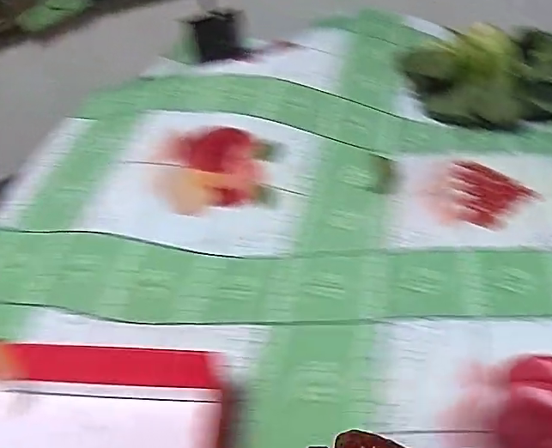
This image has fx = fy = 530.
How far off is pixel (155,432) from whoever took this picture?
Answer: I'd say 0.203 meters.
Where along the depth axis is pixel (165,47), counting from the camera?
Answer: Roughly 1.312 meters.
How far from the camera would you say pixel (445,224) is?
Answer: Roughly 0.305 meters from the viewpoint.
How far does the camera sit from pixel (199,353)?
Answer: Close to 0.203 meters.
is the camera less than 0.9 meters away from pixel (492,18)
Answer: No.
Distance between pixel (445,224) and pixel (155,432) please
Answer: Around 0.202 meters, point to point.
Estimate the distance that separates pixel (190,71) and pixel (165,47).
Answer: Somewhere around 0.934 meters.
